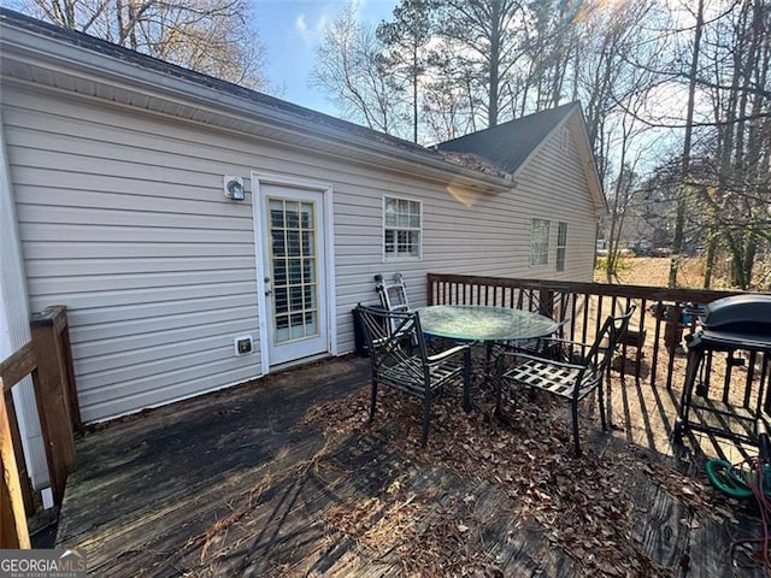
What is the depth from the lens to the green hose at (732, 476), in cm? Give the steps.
Edges: (704, 467), (753, 495)
Actual size parallel to the image plane: about 32.1 cm
Apparent size = sqrt((753 - 704)^2 + (495 - 467)^2) = 56 px
Focal length: about 340 px
Distance = focal length * actual size / apparent size = 340 * 32.1 / 56 = 194.9 cm
